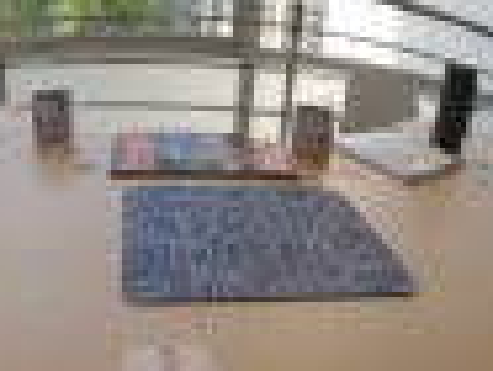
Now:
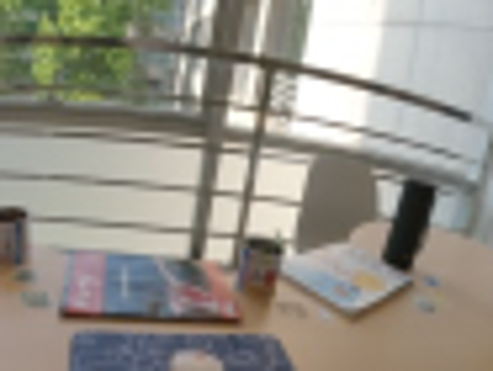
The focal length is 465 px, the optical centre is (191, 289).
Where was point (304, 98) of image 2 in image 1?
[336, 17]
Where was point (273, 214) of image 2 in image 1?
hidden
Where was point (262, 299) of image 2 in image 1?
[318, 162]
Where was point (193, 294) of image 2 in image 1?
[247, 157]
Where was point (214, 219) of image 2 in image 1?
[255, 131]
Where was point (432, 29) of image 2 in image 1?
out of view
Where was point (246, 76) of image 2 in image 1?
out of view
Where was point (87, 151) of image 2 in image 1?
[121, 77]
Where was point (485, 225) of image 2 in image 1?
out of view
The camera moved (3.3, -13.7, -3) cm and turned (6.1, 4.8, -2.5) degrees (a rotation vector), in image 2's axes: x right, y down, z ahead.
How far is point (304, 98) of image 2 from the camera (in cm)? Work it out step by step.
Same point in image 1: (336, 17)
Lens distortion: too large to triangulate
Depth: about 207.2 cm
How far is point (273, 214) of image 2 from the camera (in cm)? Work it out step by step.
Same point in image 1: hidden, so can't triangulate
Depth: about 223.4 cm
